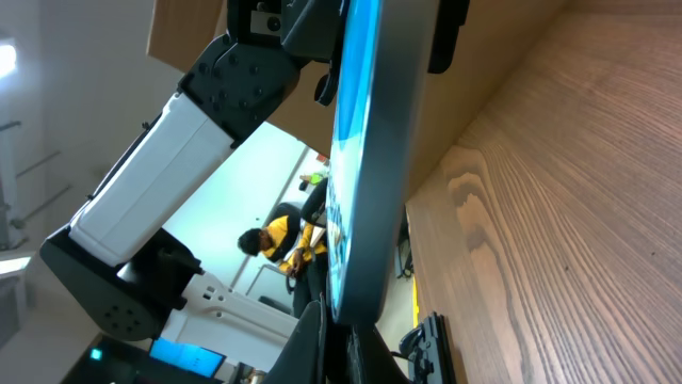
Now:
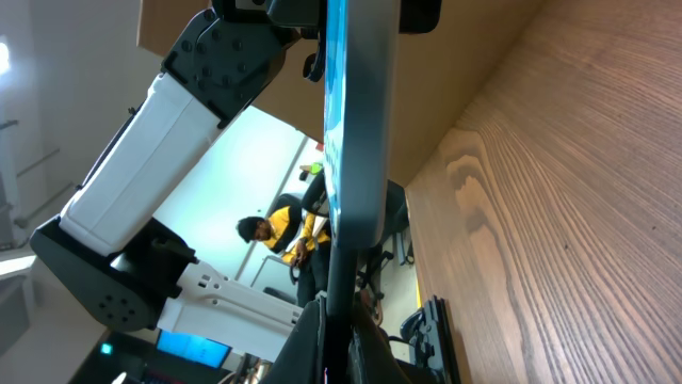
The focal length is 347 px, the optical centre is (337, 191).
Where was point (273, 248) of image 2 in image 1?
[270, 257]
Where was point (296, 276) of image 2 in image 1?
[292, 286]
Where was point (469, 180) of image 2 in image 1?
[470, 198]
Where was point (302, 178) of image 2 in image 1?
[301, 188]
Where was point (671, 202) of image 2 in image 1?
[670, 228]
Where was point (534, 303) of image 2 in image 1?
[534, 323]
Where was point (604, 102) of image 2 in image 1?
[605, 128]
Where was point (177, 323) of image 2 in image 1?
[180, 334]
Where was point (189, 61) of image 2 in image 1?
[205, 83]
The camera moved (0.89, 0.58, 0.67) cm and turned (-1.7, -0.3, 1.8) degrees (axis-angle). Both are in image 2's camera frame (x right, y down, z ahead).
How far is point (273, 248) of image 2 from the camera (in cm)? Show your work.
Same point in image 1: (270, 257)
Lens distortion: small
Without the rotation = (270, 257) rotated by (1.7, 0.3, -1.8) degrees = (274, 248)
Parallax in x = 274 - 273 = 1 px, too small to triangulate
Depth ≈ 265.8 cm
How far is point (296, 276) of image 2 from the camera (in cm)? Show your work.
Same point in image 1: (292, 286)
Lens distortion: small
Without the rotation = (292, 286) rotated by (1.7, 0.3, -1.8) degrees = (297, 276)
Parallax in x = 297 - 296 = 1 px, too small to triangulate
Depth ≈ 273.0 cm
